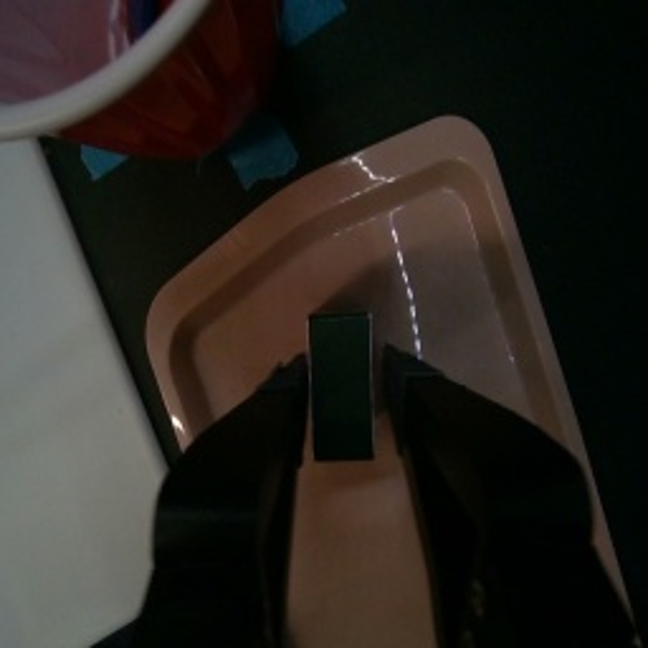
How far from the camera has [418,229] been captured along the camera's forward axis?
0.162m

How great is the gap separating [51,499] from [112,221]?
0.095 meters

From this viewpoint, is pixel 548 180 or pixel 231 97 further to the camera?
pixel 548 180

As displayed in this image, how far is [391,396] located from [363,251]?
0.165 ft

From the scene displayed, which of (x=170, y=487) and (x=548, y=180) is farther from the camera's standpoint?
(x=548, y=180)

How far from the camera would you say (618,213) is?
0.529ft

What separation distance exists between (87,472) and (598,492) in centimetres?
22.0

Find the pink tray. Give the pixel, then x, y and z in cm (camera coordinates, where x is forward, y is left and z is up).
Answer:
[444, 231], at (16.2, -4.8, 2.9)

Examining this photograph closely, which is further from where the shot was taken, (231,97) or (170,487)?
(231,97)

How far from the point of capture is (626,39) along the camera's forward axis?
0.517ft

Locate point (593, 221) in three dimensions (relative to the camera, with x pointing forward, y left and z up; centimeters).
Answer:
(16.2, -11.0, 3.2)

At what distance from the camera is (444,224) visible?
16.2 centimetres

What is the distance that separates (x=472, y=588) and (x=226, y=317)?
0.388ft

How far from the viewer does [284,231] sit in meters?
0.155

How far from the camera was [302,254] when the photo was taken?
0.163m

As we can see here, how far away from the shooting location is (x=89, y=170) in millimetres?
164

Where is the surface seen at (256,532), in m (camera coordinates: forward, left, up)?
(0.071, 0.012, -0.028)

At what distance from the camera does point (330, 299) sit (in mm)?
165
